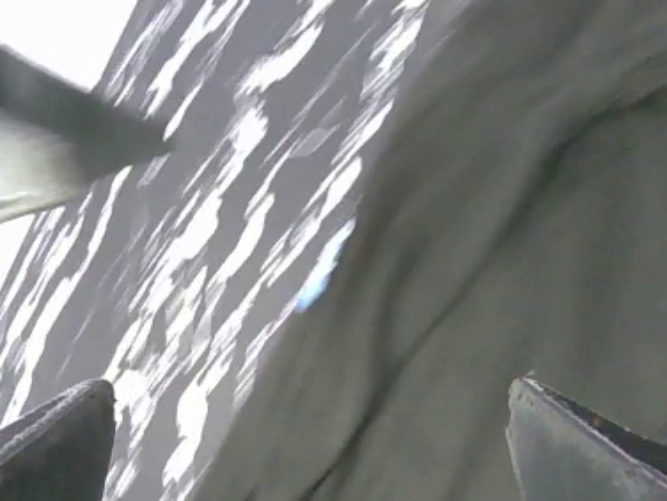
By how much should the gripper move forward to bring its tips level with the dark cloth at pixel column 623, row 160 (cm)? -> Projected onto the approach axis, the distance from the fingertips to the dark cloth at pixel column 623, row 160 comes to 18.8 cm.
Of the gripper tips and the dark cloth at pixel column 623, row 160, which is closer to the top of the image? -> The dark cloth at pixel column 623, row 160 is closer to the top edge than the gripper tips.
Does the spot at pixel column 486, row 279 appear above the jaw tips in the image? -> Yes.
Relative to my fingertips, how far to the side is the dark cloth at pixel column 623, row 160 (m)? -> The left/right gap between the gripper fingers and the dark cloth at pixel column 623, row 160 measures 0.152 m right.
